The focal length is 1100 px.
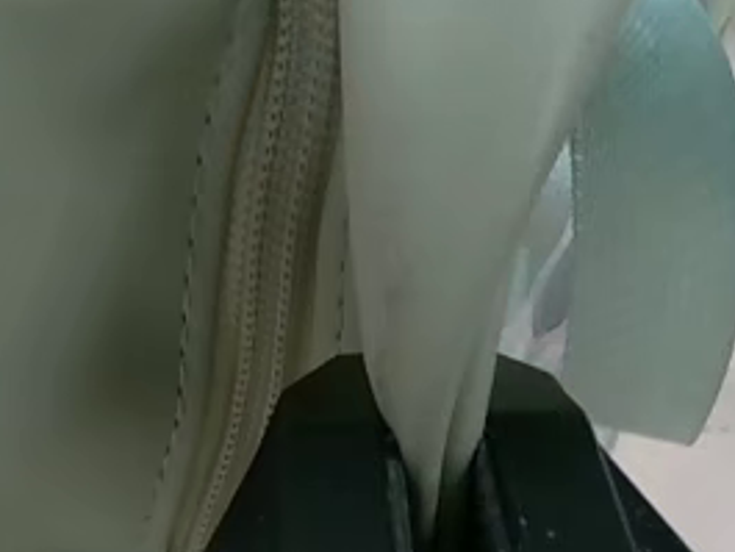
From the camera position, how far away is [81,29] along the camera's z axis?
0.089 metres

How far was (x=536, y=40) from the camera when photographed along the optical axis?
0.072m

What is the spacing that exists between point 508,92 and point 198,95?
0.033 metres

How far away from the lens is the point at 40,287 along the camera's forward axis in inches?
3.88

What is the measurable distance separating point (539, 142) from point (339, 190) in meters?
0.028

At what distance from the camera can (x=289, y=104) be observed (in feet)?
0.306

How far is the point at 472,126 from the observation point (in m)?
0.072

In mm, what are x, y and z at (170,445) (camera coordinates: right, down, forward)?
(-20, 17, 108)

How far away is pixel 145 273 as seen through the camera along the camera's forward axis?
0.328 feet

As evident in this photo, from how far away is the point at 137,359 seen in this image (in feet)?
0.340

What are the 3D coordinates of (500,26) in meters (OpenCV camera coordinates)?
(0.009, -0.016, 0.073)

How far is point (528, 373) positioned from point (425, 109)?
0.020m

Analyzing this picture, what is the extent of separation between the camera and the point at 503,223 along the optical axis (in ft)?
0.231

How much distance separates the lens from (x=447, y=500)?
72 mm

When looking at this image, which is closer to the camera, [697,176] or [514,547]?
[514,547]

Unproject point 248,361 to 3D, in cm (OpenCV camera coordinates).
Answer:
(-1.1, 0.8, 10.4)

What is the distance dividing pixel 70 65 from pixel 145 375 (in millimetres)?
31

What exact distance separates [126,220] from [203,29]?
1.9 centimetres
